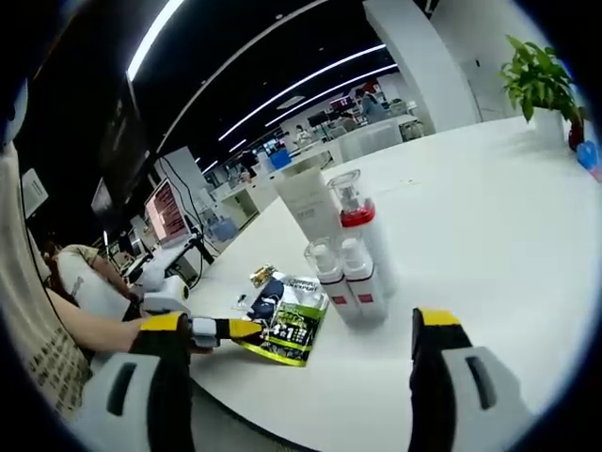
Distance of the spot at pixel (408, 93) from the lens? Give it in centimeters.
Roughly 379.2 centimeters.
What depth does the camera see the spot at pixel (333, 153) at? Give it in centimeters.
235.9 centimeters, roughly.
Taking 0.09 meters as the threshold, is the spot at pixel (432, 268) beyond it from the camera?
yes
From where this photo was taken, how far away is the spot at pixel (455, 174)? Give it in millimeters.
Depth: 385 millimeters.
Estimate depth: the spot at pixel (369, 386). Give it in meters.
Roughly 0.142 meters from the viewpoint.
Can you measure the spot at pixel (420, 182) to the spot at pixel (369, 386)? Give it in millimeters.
About 489 millimeters.
